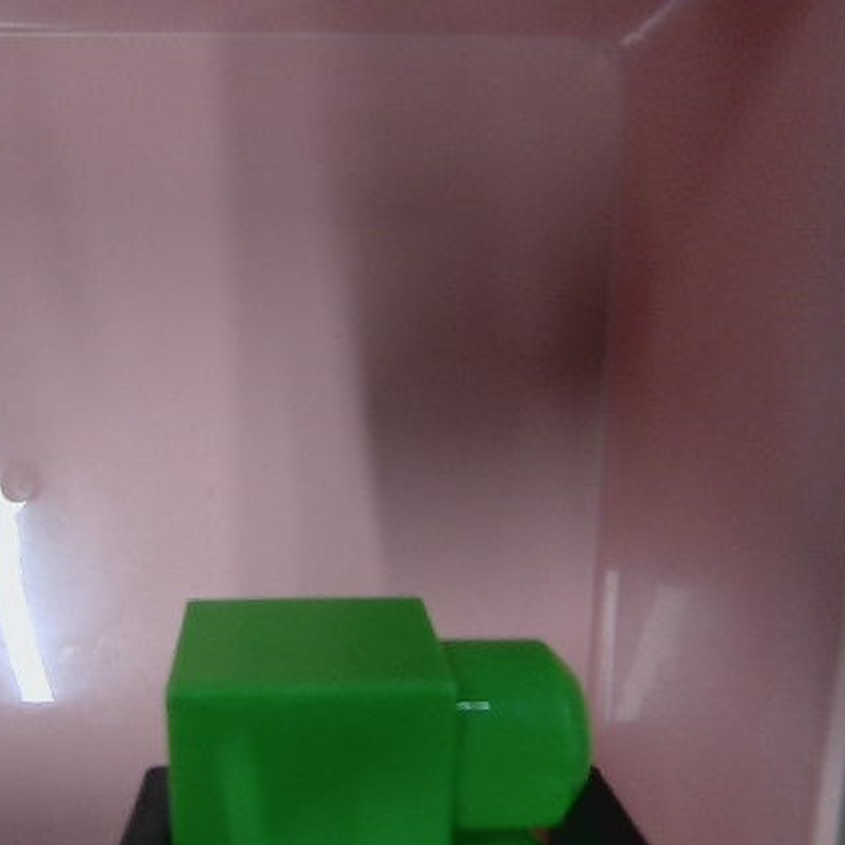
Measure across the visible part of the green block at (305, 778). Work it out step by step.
Actual size ≈ 3.7 cm
Edge pixels: (172, 778), (453, 778)
Size in pixels = 453 - 172 = 281 px
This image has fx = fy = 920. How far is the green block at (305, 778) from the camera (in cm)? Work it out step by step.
Depth = focal length · actual size / size in pixels = 920 · 3.7 / 281 = 12.1 cm
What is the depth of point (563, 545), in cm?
24.3
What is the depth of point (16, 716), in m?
0.25
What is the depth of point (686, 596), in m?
0.20
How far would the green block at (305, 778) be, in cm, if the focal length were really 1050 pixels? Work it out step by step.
Depth = focal length · actual size / size in pixels = 1050 · 3.7 / 281 = 13.8 cm
